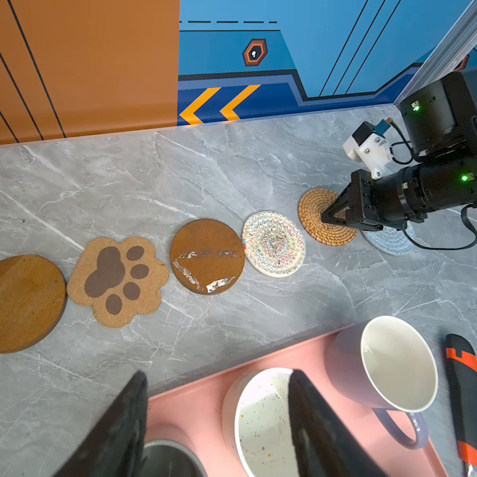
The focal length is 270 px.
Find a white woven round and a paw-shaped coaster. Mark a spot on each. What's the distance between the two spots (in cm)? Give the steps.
White woven round: at (272, 239), depth ≈ 42.1 cm
Paw-shaped coaster: at (119, 277), depth ≈ 35.6 cm
Offset across the image ≈ 22.2 cm
Depth offset = 42.1 - 35.6 = 6.5 cm
Distance = √(offset across the image² + depth offset²) = √(22.2² + 6.5²) = 23.1 cm
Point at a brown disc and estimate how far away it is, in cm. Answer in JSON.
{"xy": [15, 299], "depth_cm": 32.0}
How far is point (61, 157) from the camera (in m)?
0.433
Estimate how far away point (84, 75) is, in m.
0.403
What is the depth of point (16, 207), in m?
0.383
